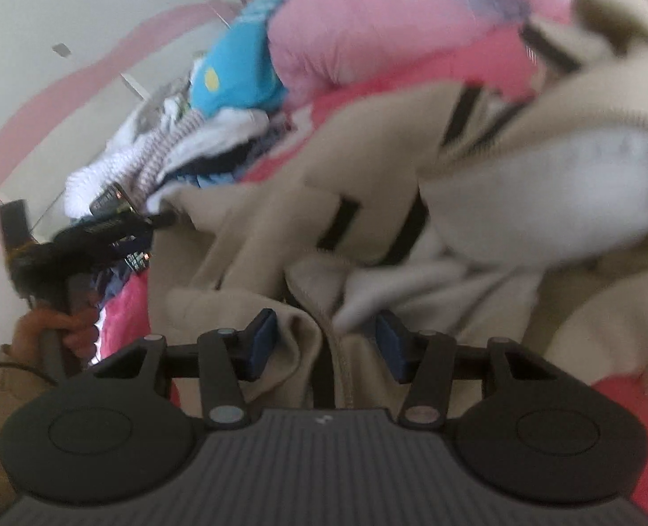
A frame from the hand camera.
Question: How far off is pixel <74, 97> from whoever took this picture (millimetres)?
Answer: 861 millimetres

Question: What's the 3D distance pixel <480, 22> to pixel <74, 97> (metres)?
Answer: 1.303 metres

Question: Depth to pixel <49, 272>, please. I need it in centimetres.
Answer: 20.8 centimetres

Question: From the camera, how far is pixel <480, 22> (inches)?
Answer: 16.0 inches

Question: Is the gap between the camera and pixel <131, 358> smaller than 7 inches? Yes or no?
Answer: Yes

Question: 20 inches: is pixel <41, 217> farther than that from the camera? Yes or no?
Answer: Yes

